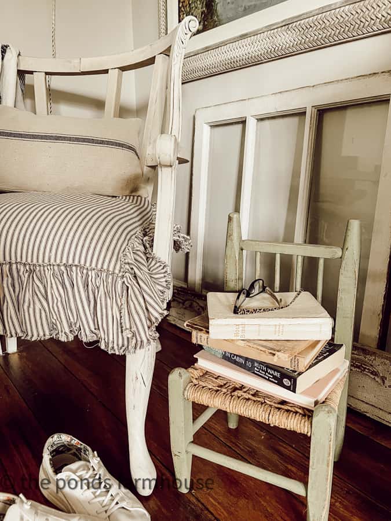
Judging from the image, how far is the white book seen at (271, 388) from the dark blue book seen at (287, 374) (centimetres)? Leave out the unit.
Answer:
4
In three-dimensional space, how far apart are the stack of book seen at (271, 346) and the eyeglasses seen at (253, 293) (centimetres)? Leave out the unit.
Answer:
15
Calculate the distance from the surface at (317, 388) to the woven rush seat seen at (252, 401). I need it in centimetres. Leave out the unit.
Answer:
10
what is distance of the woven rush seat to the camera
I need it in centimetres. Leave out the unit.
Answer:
78
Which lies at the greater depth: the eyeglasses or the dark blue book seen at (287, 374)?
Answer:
eyeglasses
